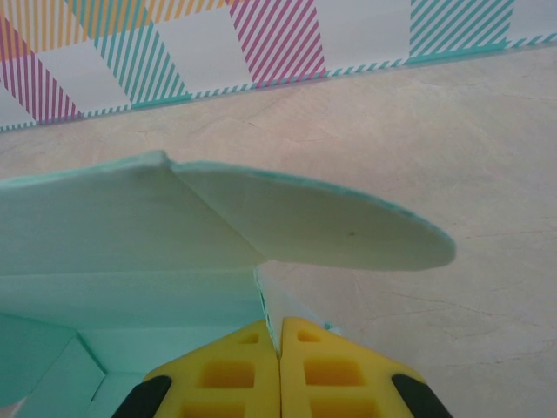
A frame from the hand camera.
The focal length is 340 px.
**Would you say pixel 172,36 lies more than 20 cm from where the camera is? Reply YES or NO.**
YES.

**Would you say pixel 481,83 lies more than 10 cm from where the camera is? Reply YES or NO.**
YES.

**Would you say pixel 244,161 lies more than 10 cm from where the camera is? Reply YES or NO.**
YES.

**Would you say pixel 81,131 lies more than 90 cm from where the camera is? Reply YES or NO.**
NO.

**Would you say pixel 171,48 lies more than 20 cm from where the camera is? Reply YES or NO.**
YES.

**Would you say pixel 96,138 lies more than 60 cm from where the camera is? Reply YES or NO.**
NO.

